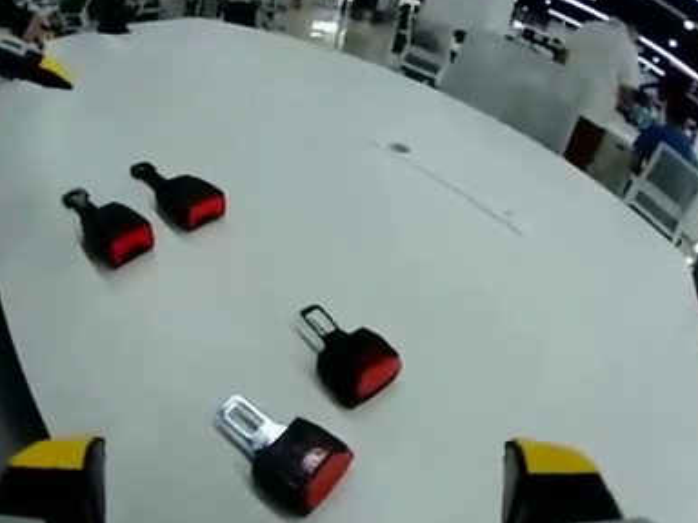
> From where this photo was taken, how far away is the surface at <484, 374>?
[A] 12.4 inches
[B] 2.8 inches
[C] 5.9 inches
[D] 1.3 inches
A
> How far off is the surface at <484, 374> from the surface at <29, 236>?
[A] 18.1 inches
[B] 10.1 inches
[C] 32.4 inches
A
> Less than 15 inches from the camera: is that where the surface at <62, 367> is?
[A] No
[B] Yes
B
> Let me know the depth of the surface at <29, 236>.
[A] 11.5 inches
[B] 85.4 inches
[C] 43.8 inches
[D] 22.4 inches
A
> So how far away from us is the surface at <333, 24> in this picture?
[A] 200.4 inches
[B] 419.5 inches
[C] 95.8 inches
A
